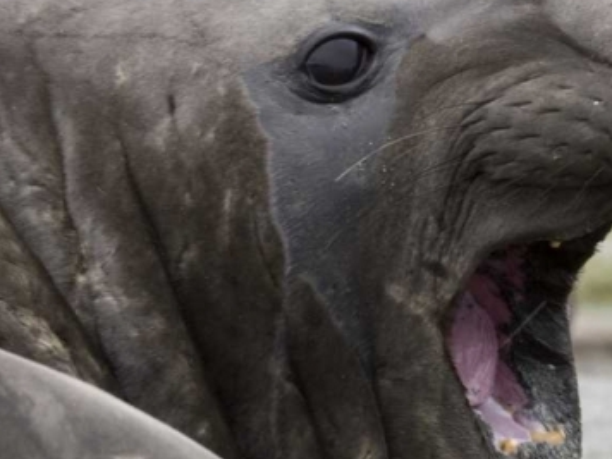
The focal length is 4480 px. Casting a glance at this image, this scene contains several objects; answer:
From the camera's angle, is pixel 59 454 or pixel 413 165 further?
pixel 413 165

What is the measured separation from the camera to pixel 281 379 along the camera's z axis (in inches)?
383

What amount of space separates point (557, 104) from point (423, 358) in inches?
24.2

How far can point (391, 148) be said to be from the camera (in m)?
9.82

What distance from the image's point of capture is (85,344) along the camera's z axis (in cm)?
939

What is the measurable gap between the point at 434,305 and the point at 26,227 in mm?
890

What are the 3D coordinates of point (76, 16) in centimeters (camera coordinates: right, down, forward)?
(-52, -49, 1020)

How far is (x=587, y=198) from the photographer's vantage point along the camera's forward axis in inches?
375

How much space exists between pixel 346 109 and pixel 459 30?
307 millimetres

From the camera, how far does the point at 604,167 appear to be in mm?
9419

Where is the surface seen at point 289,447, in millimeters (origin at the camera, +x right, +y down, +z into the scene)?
(-35, 472, 9699)

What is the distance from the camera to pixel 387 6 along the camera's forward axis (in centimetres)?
1009

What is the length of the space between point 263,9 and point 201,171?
51 centimetres

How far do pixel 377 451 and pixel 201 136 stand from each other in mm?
787

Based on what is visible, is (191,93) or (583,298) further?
(583,298)

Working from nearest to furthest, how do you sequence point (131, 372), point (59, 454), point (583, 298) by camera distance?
point (59, 454)
point (131, 372)
point (583, 298)

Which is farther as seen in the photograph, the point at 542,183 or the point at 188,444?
the point at 542,183

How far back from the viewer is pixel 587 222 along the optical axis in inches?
376

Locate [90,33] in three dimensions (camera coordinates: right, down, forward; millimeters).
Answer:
(-488, -443, 10121)

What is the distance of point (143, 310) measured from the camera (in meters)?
9.57

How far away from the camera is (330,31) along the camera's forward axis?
9.94 meters

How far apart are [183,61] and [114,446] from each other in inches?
122

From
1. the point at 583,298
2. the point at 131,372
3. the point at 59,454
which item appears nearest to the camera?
the point at 59,454
